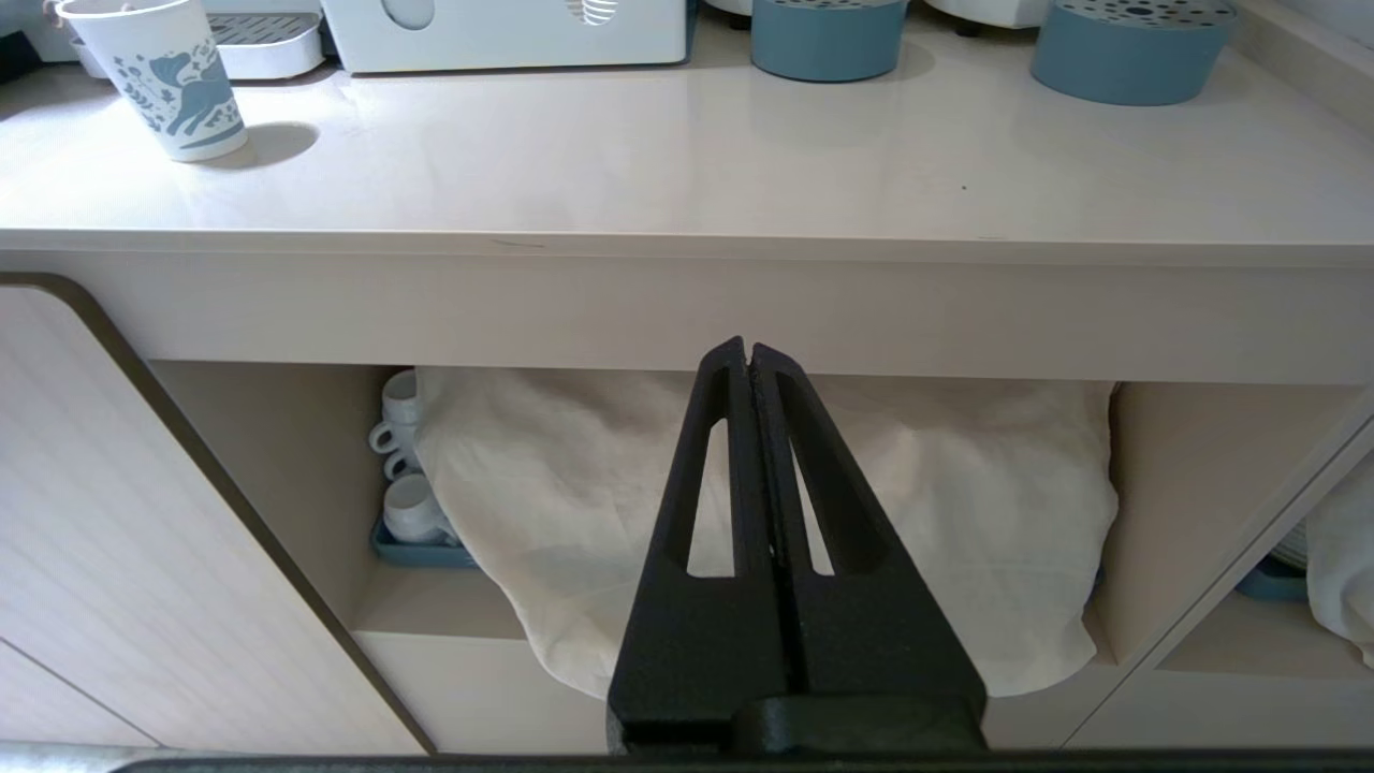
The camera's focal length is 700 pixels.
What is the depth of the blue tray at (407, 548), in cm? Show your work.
Real size: about 11.2 cm
Opposite edges: (370, 535), (465, 568)
Size in pixels = sqrt((465 - 370)^2 + (568 - 535)^2) = 101 px
Distance from the camera = focal length * real size / size in pixels = 700 * 11.2 / 101 = 77.6 cm
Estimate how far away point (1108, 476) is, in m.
0.687
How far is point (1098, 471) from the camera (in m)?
0.678
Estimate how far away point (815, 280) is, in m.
0.391
